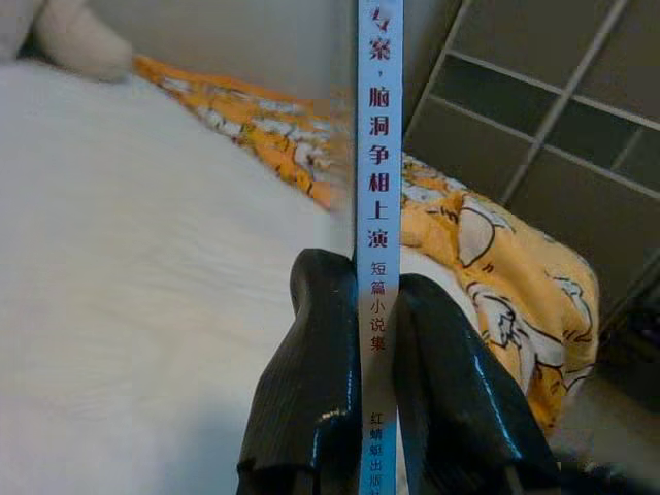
- How far back from the lens is the point at [522, 358]? Measure in cm.
- approx. 73.3 centimetres
- is the point at [136, 136] more distant from the lens than the point at [211, 285]
- yep
- How far is the point at [264, 380] from the point at [136, 136]? Measure in cm.
- approx. 91.1 centimetres
- Ranking the point at [486, 319] and the point at [392, 380] by distance from the camera, which comes out farther?
- the point at [486, 319]
- The point at [264, 380] — depth? Measure in cm.
- approx. 6.7 centimetres
- Please tell me the depth of the point at [201, 136] as seen from the camera. Measure in cm.
- approx. 95.9 centimetres
